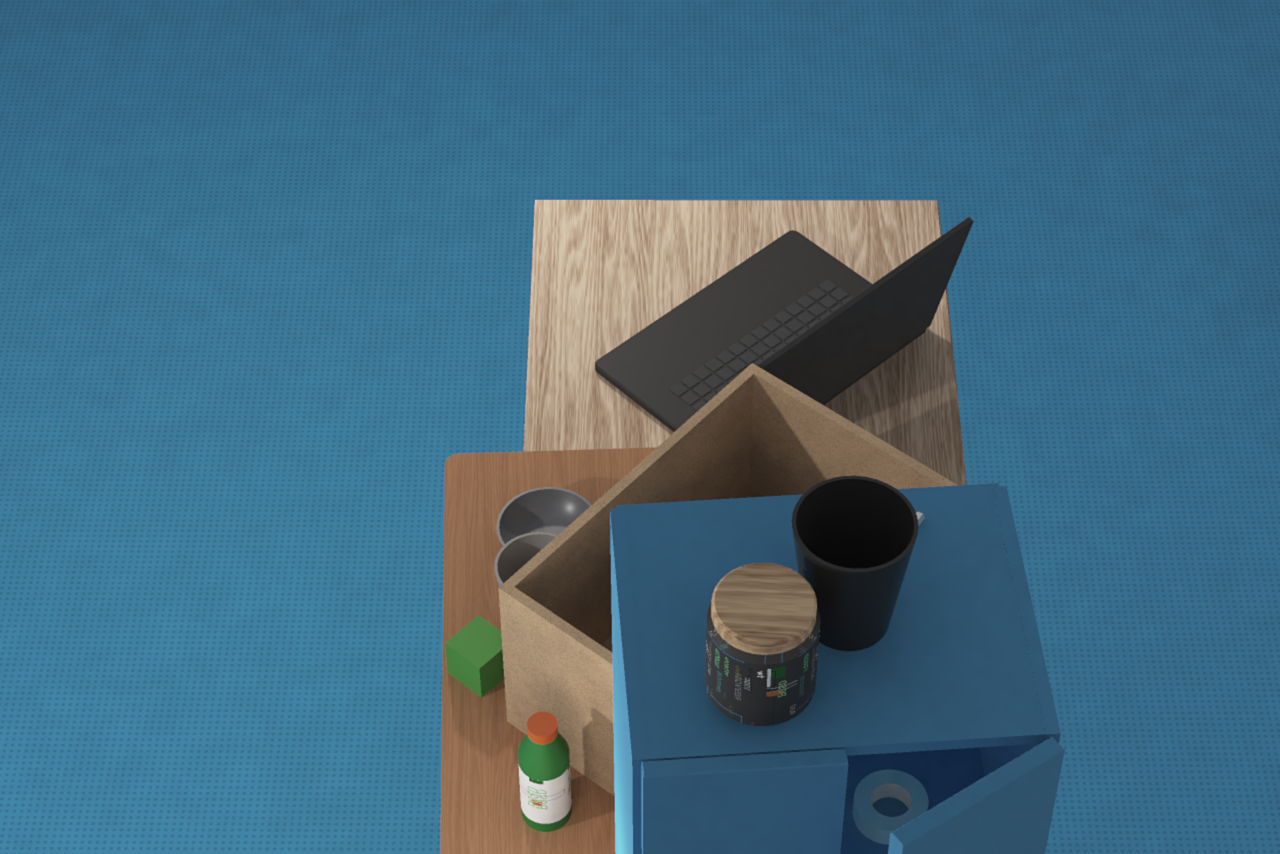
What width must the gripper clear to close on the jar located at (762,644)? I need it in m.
Approximately 0.08 metres
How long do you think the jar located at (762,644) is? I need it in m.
Approximately 0.12 metres
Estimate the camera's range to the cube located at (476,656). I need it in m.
Approximately 2.84 metres
